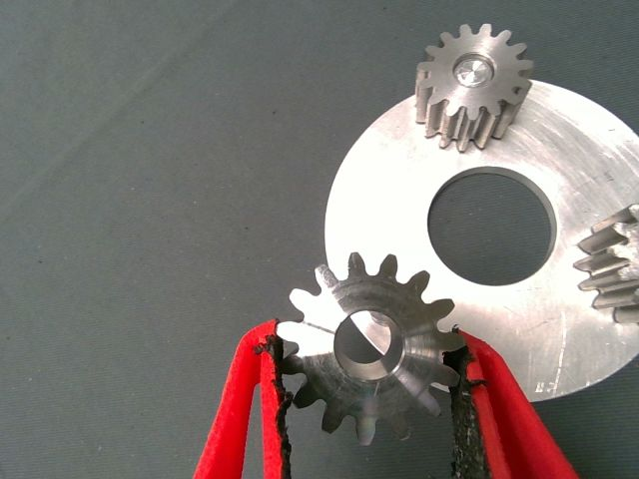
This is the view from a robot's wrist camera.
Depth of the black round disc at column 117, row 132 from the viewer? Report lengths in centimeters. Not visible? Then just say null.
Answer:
null
